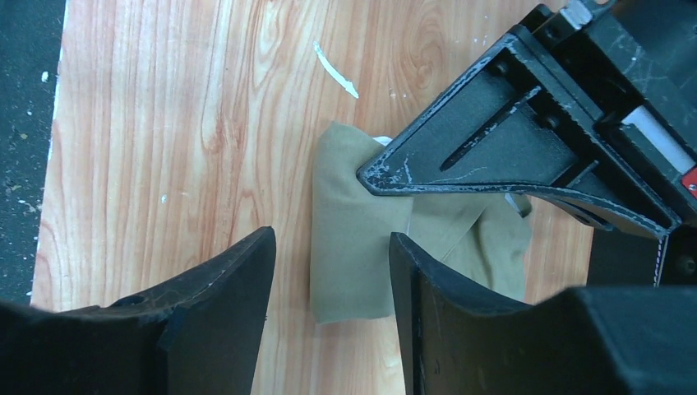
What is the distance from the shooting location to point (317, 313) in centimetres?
17.4

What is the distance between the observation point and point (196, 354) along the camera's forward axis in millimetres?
74

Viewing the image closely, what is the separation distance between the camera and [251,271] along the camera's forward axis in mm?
117

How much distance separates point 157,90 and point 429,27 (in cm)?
14.9

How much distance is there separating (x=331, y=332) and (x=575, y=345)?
163 millimetres

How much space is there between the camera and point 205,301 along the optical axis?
80 millimetres

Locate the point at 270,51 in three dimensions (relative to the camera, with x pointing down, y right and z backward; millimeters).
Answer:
(-67, -34, -163)

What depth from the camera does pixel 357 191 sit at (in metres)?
0.16

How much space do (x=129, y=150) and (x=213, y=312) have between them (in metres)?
0.09

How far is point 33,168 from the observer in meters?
0.14

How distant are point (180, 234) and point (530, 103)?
15.5 cm

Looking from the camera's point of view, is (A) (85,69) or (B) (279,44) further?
(B) (279,44)

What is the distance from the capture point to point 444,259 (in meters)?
0.21

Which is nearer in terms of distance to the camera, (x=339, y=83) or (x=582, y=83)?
(x=582, y=83)

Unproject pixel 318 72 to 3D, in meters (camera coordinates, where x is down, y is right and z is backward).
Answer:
(-0.061, -0.013, -0.174)

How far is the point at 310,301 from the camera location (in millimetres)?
176

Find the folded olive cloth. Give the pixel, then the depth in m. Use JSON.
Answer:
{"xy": [357, 239], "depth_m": 0.167}

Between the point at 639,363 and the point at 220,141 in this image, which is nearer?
the point at 639,363
